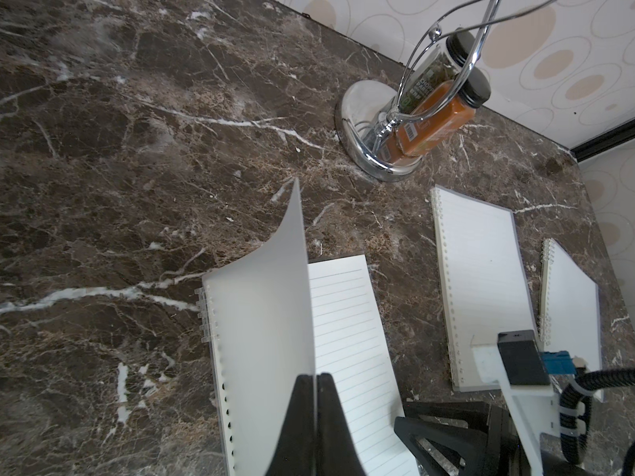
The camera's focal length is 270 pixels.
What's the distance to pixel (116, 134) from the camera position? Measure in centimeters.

24 cm

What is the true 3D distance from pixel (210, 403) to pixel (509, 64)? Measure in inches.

28 in

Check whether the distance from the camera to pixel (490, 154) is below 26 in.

Yes

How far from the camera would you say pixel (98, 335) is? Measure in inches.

8 in

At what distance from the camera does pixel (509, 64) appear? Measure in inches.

20 in

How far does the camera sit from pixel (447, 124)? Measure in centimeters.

32 cm

